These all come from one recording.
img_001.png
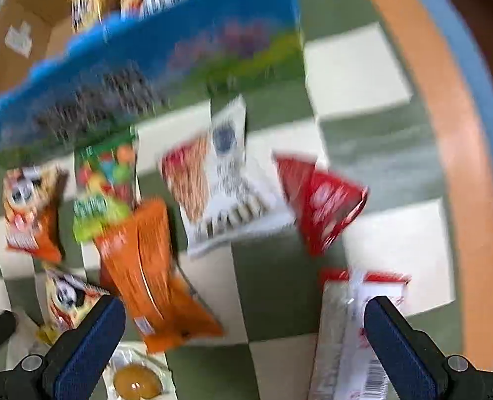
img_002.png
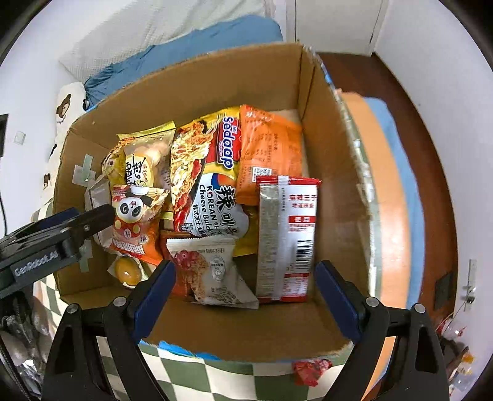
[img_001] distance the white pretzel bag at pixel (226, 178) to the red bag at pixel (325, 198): 6.6cm
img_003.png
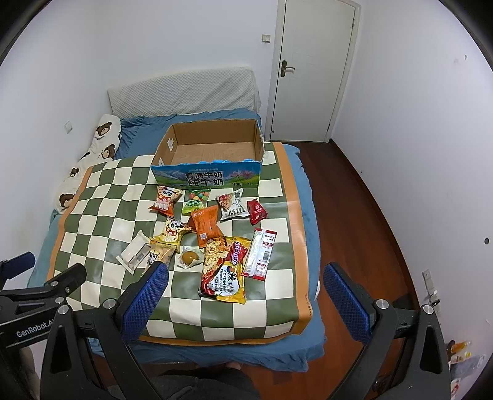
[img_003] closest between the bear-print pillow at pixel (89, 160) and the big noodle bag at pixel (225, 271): The big noodle bag
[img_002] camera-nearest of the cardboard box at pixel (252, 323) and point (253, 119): The cardboard box at pixel (252, 323)
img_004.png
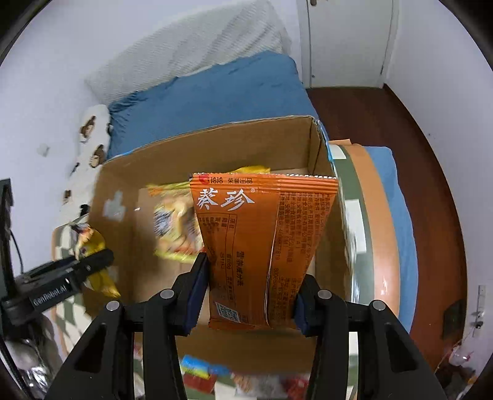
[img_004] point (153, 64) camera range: 98.6cm
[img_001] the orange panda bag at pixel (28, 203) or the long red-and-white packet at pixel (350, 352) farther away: The orange panda bag
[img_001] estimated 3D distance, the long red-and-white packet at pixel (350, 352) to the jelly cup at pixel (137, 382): 17.9cm
